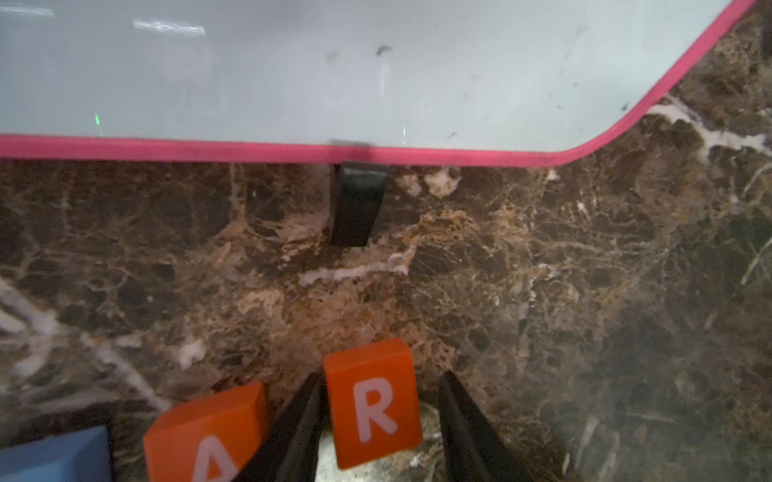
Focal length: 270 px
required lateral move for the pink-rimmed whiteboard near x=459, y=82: Right
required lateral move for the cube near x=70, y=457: Left
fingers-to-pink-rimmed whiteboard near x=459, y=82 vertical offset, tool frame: Up by 0.089 meters
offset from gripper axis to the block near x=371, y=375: Left by 0.003 meters, up by 0.009 meters
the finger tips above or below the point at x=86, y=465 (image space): Above
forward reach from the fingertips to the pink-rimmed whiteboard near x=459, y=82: 0.022 meters
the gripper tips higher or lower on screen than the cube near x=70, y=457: Higher
